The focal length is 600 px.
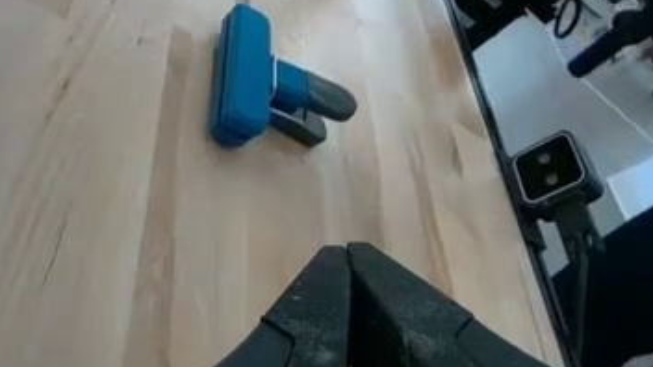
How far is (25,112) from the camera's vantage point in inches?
7.46

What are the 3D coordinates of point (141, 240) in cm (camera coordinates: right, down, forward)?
(-6.2, 1.9, 19.8)

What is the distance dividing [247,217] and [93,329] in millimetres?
83

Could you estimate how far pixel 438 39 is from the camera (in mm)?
512

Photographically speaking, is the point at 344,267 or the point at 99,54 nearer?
the point at 344,267

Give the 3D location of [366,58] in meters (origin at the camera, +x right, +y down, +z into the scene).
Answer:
(0.025, -0.082, 0.394)

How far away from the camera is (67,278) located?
17.3cm

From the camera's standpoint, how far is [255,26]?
27.7cm

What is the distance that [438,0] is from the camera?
570 mm

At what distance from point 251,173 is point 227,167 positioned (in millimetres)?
13

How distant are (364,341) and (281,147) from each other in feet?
0.652

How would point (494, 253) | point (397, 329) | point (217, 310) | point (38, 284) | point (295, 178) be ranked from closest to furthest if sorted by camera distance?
point (397, 329), point (38, 284), point (217, 310), point (295, 178), point (494, 253)

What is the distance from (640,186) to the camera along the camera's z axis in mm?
3466

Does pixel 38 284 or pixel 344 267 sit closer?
pixel 344 267

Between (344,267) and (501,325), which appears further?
(501,325)

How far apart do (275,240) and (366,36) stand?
0.213 meters

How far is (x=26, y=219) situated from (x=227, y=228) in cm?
7.6

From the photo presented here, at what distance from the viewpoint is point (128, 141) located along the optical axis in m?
0.215

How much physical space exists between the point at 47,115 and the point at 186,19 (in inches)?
4.02

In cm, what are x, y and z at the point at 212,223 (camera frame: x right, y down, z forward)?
(-4.3, 1.5, 22.5)

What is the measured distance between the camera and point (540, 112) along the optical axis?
3.166m

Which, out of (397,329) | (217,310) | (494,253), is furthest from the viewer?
(494,253)

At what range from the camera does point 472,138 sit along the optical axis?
45.0cm
